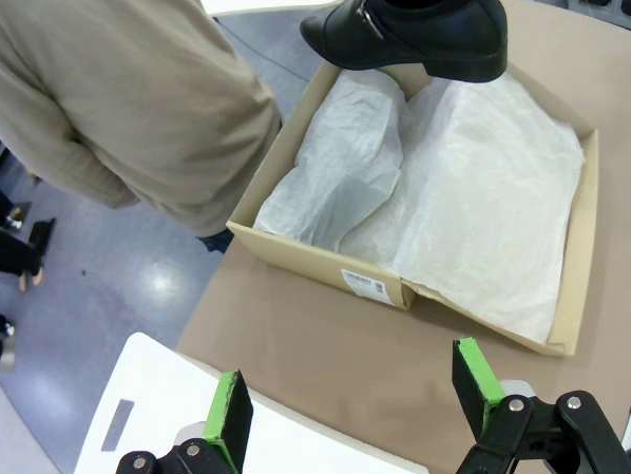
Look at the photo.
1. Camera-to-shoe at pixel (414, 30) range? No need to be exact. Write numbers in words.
twenty-nine centimetres
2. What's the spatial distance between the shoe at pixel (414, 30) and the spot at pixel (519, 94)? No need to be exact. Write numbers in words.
twenty-four centimetres
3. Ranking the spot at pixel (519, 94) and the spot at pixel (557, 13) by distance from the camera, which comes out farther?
the spot at pixel (557, 13)
